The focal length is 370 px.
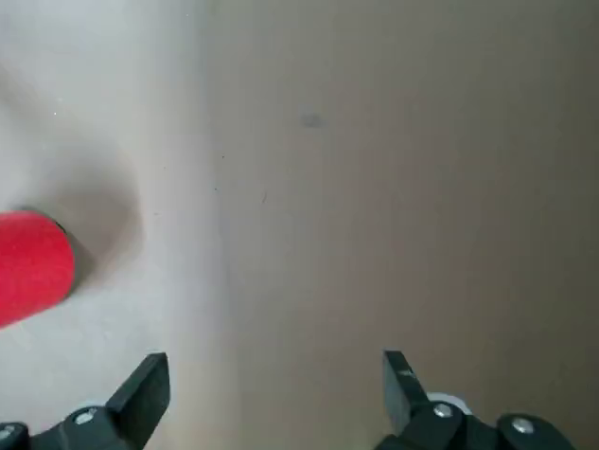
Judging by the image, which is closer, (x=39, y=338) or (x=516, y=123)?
(x=516, y=123)

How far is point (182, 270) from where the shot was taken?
64.2cm

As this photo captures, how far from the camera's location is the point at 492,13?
58.8 cm

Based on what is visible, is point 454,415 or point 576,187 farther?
point 576,187

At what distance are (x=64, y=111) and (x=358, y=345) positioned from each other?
650 mm

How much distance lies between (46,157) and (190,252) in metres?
0.299

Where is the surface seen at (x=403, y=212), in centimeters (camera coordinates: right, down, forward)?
(17.6, -2.1, 62.1)

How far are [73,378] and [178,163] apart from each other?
1.451 feet

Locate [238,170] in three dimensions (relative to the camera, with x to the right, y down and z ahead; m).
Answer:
(-0.103, -0.093, 0.623)

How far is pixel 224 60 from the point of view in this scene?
1.995 ft

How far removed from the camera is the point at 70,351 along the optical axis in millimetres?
662

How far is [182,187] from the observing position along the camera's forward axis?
629 millimetres

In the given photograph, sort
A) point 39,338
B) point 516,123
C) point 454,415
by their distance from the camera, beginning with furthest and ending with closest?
point 39,338 > point 516,123 > point 454,415

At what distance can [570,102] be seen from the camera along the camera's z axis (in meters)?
0.597

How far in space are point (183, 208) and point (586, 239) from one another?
0.688 metres

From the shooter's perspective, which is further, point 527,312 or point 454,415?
point 527,312

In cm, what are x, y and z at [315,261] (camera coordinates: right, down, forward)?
(2.8, 6.2, 63.3)

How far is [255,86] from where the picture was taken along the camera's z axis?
61.0cm

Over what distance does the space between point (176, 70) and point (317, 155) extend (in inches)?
10.87

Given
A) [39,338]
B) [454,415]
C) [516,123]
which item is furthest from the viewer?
[39,338]

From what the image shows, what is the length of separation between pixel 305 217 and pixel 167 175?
0.808 ft

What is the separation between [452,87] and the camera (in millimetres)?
601

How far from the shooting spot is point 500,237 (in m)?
0.619
